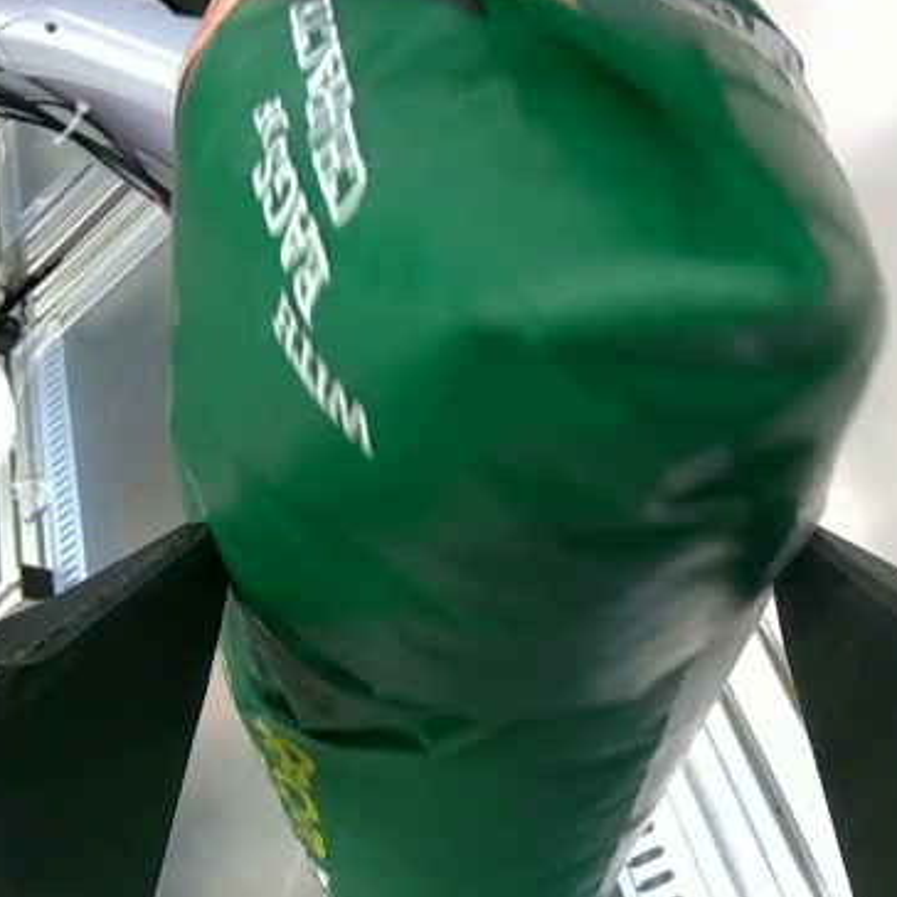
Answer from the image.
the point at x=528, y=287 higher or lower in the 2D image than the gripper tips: higher
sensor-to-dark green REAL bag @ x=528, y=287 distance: 0.08 m
